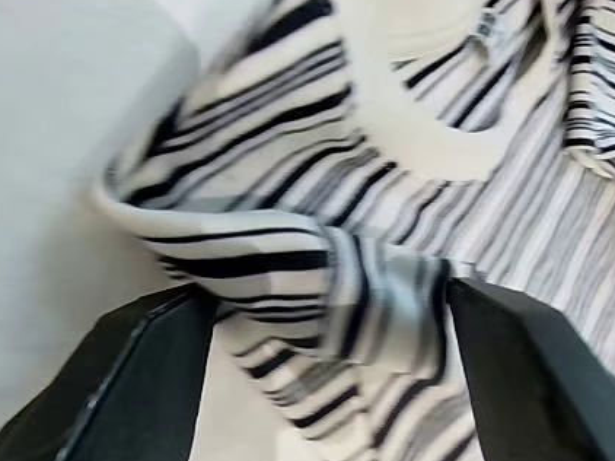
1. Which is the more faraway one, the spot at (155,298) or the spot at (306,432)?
spot at (306,432)
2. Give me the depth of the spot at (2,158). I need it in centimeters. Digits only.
8.8
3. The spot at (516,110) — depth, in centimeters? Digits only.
17.6
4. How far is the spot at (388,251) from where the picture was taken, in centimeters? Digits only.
10.8
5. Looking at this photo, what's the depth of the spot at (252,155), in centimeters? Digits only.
10.0
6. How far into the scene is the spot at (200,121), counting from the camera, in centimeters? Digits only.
9.4
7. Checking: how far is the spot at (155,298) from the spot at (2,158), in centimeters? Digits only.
3.9
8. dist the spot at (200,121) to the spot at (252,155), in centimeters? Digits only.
1.3
